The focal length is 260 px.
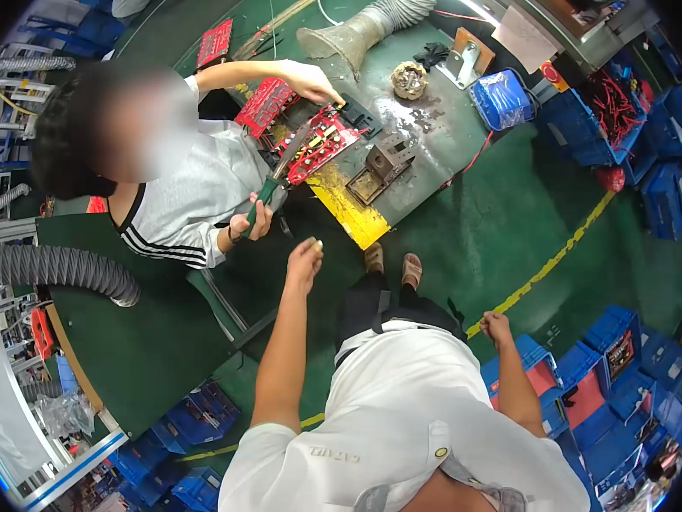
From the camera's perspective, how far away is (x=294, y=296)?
0.523m

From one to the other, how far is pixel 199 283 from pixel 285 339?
1.169 meters

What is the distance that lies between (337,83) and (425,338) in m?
0.645

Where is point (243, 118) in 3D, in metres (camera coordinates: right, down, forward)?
(-0.264, -0.374, 0.605)

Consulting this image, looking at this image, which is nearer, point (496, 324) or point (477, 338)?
point (496, 324)

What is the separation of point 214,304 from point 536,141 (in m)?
2.136

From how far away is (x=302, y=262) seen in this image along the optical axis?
55.3 cm

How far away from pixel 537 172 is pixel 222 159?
1534mm

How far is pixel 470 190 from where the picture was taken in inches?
47.72

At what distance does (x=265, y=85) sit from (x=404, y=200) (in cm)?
48.7

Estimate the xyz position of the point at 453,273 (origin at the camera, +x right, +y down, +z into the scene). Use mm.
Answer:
(598, 93, 1305)

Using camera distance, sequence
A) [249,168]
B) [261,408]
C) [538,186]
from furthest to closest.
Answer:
1. [538,186]
2. [249,168]
3. [261,408]

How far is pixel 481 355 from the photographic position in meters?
1.154

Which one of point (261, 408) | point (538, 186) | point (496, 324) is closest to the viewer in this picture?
point (261, 408)

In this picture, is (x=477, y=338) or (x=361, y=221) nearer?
(x=361, y=221)

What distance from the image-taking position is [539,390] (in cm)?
108.1

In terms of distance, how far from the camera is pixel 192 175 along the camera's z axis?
1.914 ft

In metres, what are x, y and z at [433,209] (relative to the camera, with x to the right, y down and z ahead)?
(0.483, -0.242, 1.289)

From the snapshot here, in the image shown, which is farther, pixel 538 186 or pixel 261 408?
pixel 538 186

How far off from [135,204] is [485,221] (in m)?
1.435

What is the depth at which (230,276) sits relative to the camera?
144.7cm

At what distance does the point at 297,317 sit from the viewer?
0.506m

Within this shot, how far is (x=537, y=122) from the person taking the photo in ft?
3.564
